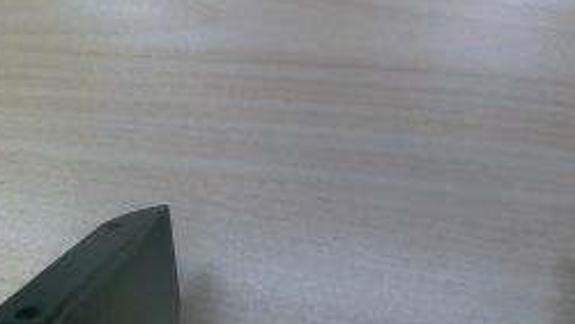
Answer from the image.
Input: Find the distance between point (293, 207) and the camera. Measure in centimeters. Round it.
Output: 11 cm
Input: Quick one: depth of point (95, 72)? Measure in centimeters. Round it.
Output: 14 cm
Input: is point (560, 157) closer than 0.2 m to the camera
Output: Yes
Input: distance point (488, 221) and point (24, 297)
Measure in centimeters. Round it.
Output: 9 cm
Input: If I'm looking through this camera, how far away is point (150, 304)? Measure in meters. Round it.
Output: 0.08 m
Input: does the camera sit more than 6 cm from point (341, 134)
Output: Yes
